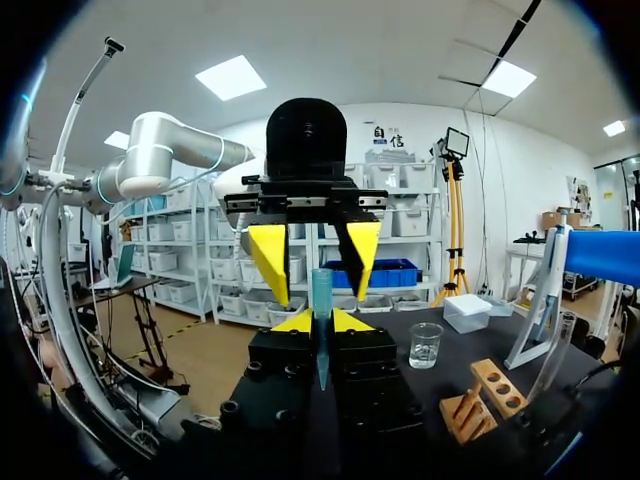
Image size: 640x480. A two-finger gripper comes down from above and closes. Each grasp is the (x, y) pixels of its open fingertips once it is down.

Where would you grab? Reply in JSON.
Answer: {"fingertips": [[403, 341], [445, 343]]}

